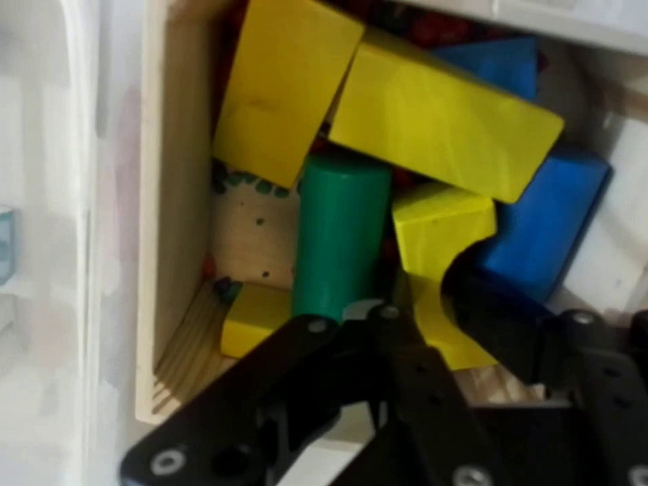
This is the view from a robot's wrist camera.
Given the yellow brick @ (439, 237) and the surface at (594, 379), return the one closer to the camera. surface at (594, 379)
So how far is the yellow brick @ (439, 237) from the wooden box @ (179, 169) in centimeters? 7.8
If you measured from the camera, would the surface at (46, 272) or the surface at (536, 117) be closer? surface at (536, 117)
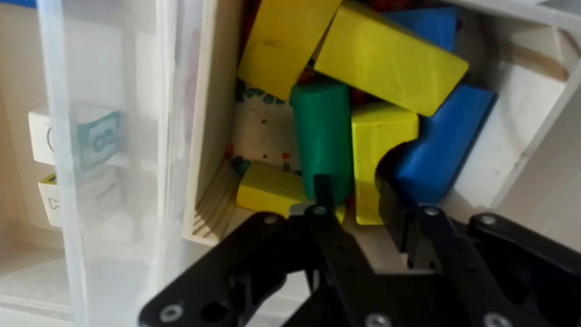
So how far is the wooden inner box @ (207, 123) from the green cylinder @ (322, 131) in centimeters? 5.6
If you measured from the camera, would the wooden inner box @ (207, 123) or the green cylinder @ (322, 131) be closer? wooden inner box
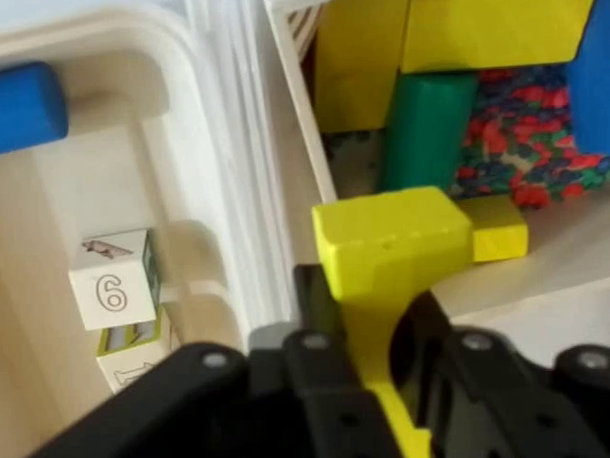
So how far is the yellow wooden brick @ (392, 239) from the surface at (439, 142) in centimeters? 11.9
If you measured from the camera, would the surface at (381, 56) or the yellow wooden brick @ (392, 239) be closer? yellow wooden brick @ (392, 239)
